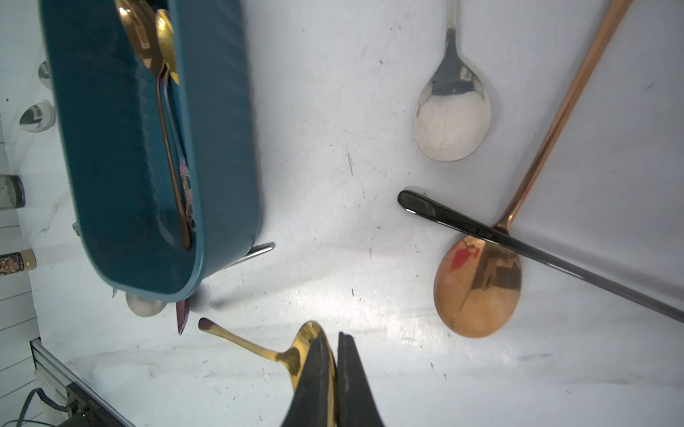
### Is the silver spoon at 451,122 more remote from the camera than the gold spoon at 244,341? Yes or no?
no

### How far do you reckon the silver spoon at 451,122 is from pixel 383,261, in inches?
3.4

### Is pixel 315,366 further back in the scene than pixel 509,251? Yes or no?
no

